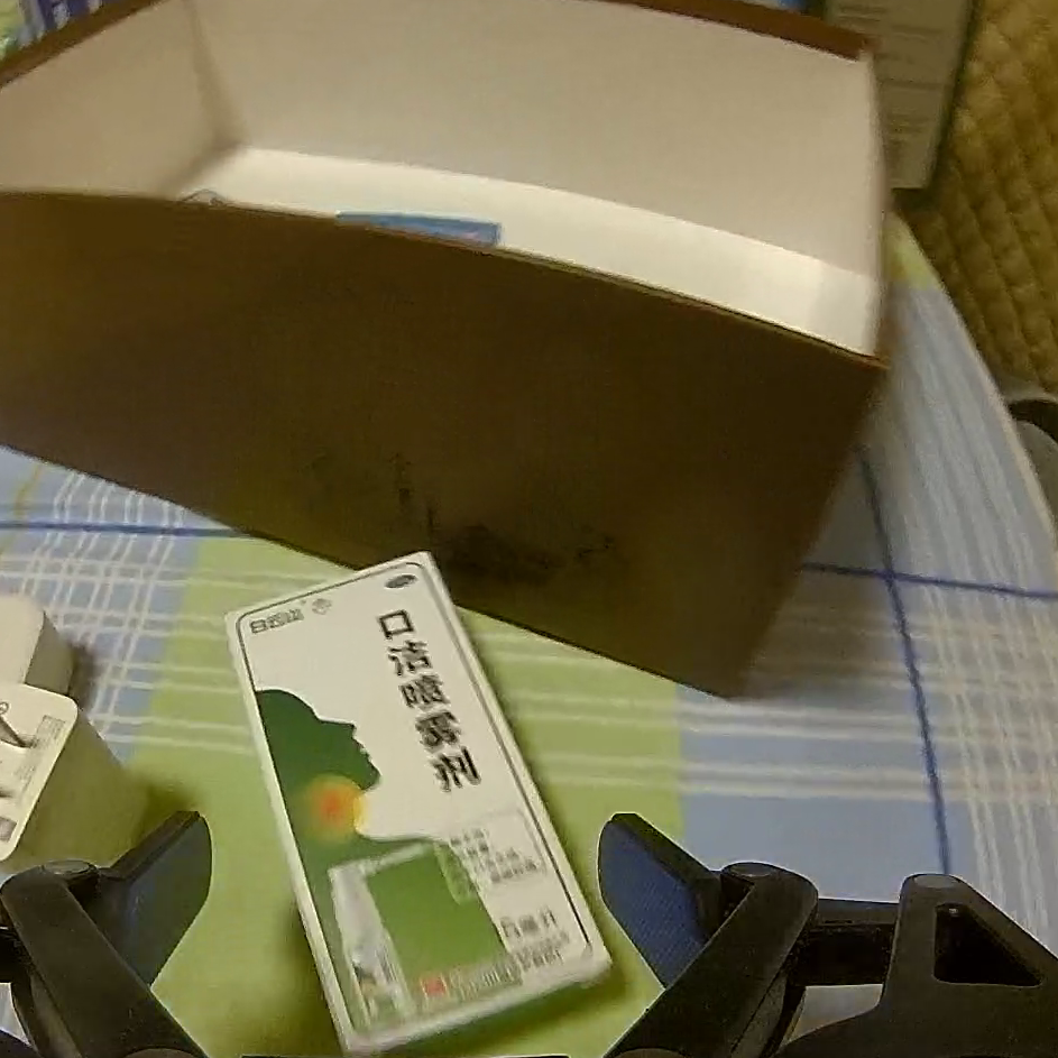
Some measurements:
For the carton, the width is 5.5 cm.
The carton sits 18.0 cm from the camera.
